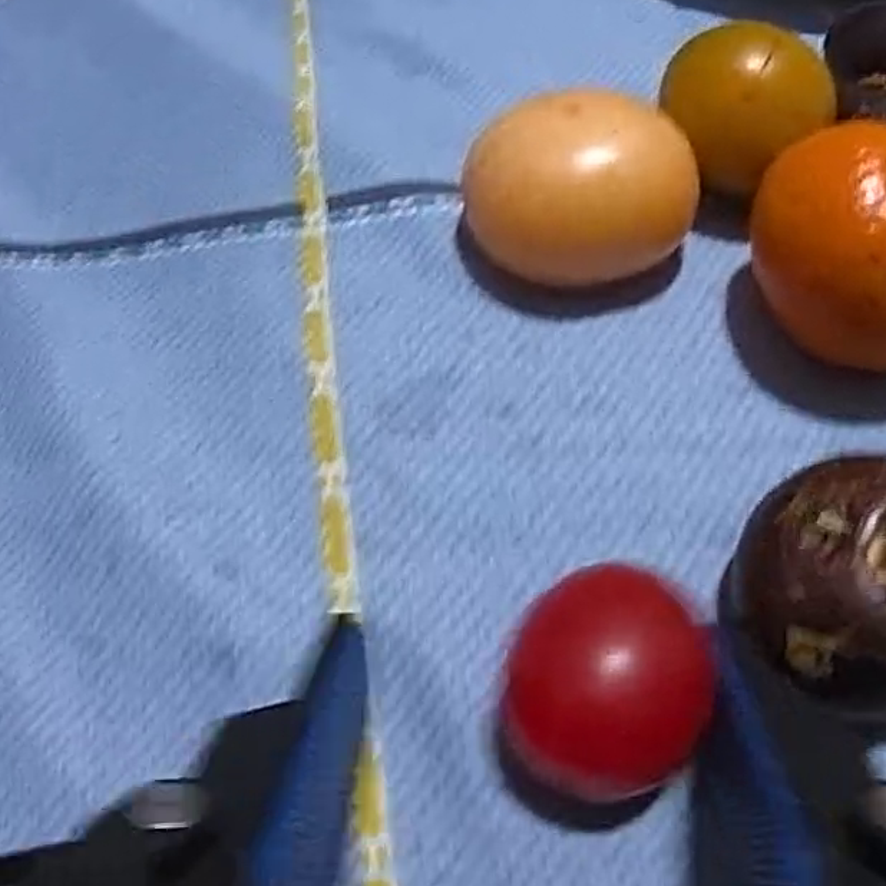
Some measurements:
Q1. Want the red cherry tomato at (611,681) closer to the image centre? Push it from which side, right or left?
A1. right

Q2. Would taping a card over the right half of the image leave the red cherry tomato at (611,681) mostly uncovered?
A2. no

